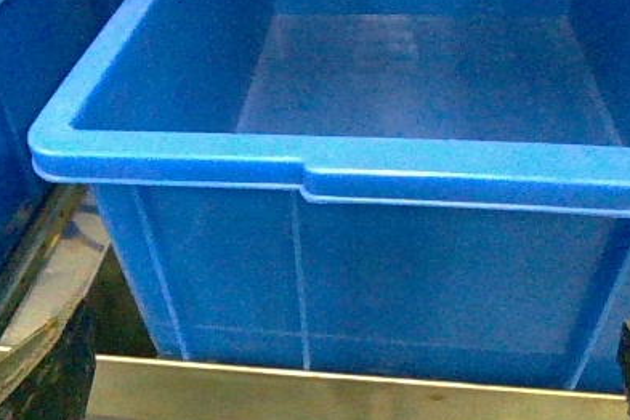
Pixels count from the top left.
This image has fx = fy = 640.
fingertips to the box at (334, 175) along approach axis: 0.13 meters.
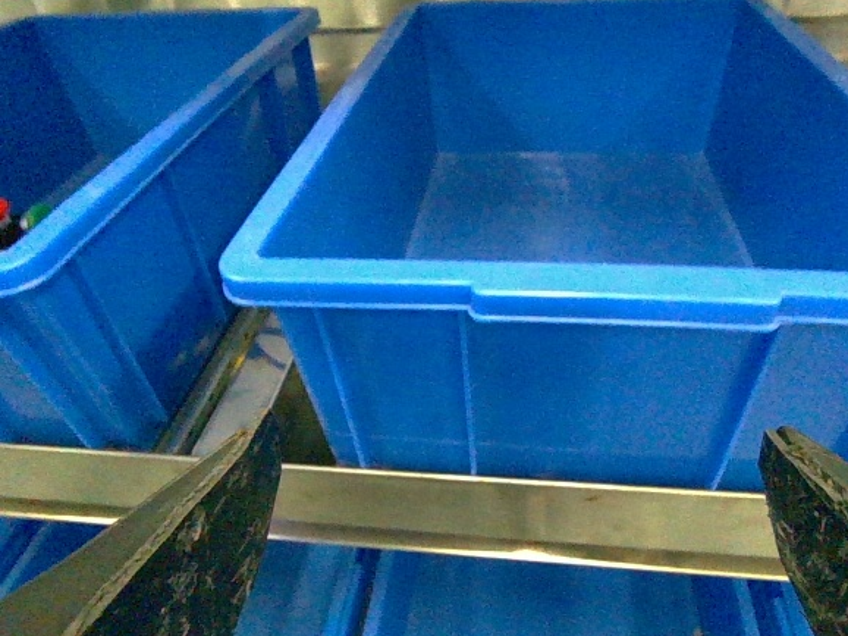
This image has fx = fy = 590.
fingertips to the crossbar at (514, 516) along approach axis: 0.16 meters.
